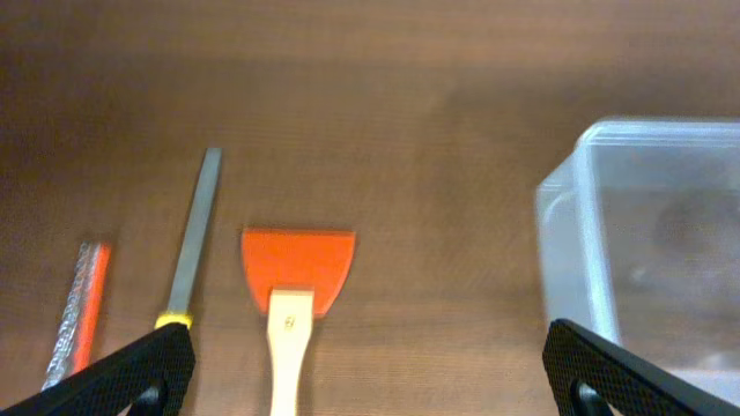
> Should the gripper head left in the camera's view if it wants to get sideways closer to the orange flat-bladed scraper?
yes
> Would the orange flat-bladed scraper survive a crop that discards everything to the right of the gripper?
yes
